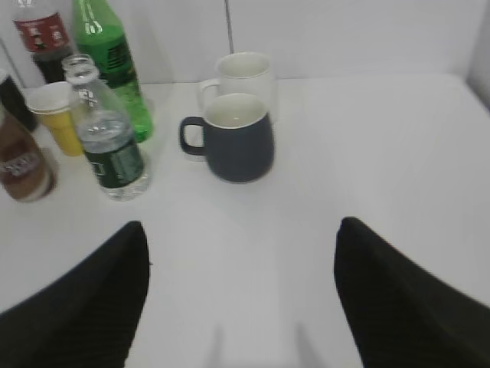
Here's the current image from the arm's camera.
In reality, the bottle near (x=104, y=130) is 5 centimetres wide.
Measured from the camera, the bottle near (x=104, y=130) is 39 centimetres away.
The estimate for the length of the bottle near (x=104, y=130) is 16 centimetres.
